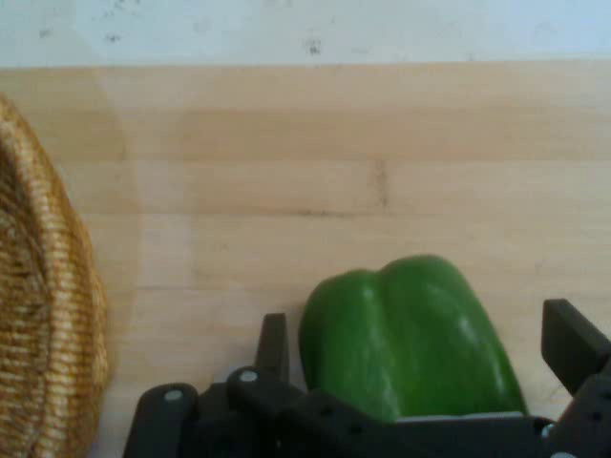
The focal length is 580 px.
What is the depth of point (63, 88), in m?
0.27
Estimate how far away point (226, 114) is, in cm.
25.9
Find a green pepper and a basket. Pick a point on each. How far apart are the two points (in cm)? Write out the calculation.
Green pepper: at (399, 341), depth: about 17.0 cm
Basket: at (53, 369), depth: about 16.4 cm
Offset across the image: about 9.9 cm
Depth offset = 17.0 - 16.4 = 0.6 cm
Distance = sqrt(offset across the image^2 + depth offset^2) = sqrt(9.9^2 + 0.6^2) = 9.9 cm
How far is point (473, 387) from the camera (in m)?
0.17
